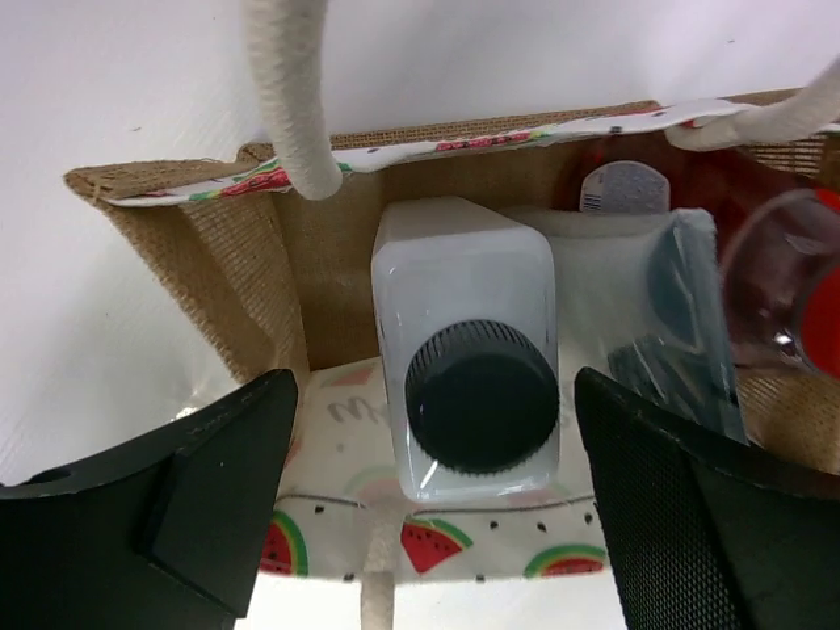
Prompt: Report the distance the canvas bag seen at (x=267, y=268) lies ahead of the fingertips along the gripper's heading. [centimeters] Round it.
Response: 5 centimeters

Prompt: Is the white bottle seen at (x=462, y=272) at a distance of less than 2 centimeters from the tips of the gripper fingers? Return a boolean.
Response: False

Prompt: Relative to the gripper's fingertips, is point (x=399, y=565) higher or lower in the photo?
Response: Lower

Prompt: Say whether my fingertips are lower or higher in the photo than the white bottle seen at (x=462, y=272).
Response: Lower

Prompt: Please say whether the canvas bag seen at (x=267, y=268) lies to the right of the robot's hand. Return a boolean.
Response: False

